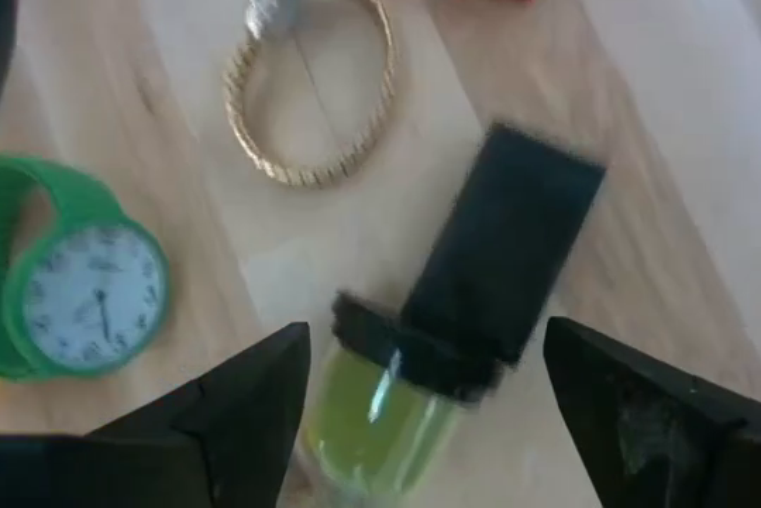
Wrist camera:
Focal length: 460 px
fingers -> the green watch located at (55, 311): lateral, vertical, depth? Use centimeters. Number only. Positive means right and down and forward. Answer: -9, +0, +1
